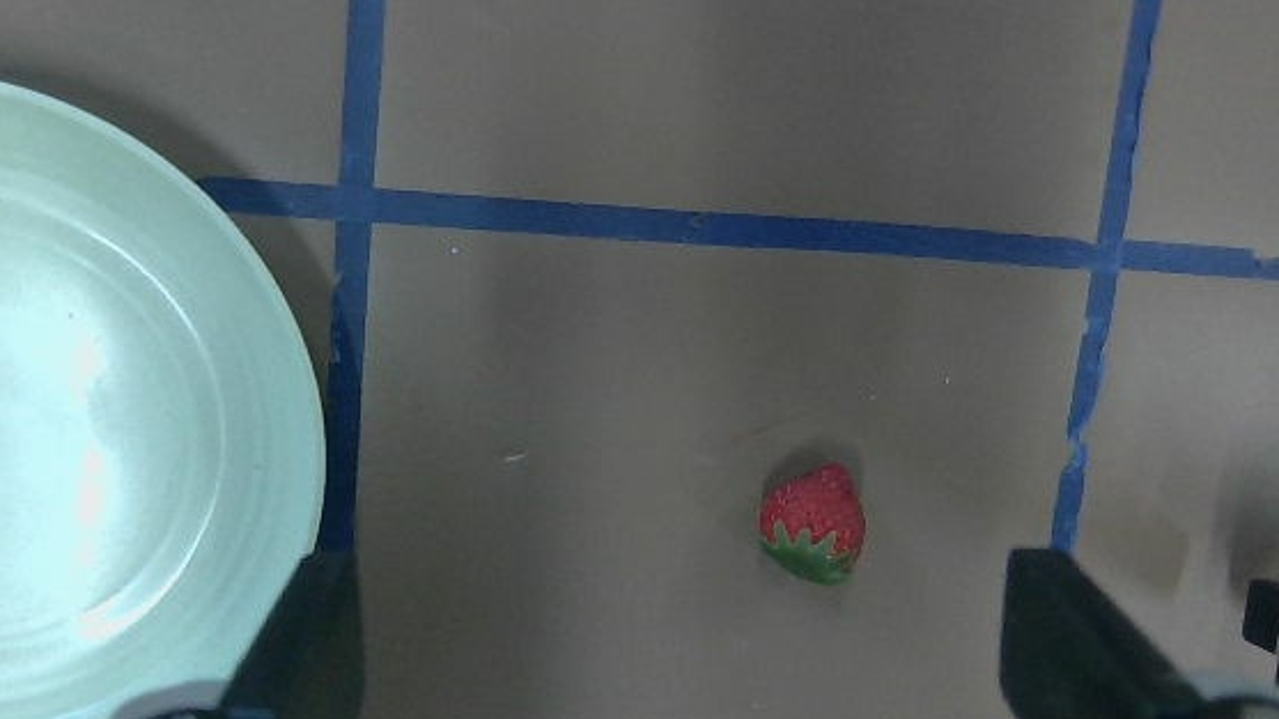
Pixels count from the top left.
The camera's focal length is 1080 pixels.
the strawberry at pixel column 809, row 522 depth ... 31.8cm
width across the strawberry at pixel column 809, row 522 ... 3.1cm
